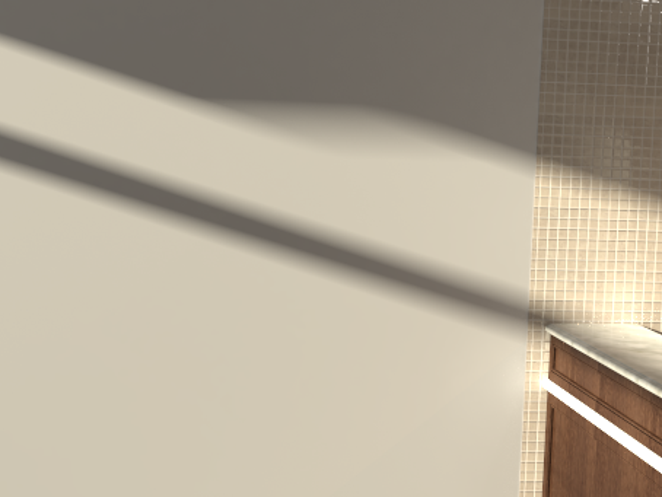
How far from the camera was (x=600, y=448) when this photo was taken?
3706 mm

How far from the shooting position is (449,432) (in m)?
4.16

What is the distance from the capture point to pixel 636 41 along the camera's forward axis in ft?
13.4

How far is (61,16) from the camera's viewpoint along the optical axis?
3.86 metres

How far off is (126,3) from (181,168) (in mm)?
522

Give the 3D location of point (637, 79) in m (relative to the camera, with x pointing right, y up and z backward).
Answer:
(0.99, 0.54, -4.11)

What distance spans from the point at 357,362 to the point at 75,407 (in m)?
0.89

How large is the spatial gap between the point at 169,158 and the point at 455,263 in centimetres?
96

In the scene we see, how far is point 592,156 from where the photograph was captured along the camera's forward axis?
412 centimetres

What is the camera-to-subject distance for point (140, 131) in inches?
155

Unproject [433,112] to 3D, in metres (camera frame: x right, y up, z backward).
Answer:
(0.32, 0.43, -4.04)

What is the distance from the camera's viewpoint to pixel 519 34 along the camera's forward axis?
4049mm

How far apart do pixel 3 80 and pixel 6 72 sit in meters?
0.03

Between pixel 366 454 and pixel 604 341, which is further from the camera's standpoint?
pixel 366 454

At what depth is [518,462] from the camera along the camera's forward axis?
4199 millimetres

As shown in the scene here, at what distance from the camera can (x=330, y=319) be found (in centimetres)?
407

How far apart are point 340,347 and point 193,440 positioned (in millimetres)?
546

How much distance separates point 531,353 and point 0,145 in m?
1.79

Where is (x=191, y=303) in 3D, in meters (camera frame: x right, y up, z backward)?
(-0.43, -0.17, -4.01)

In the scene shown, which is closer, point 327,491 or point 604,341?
point 604,341

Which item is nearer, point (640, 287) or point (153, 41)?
point (153, 41)
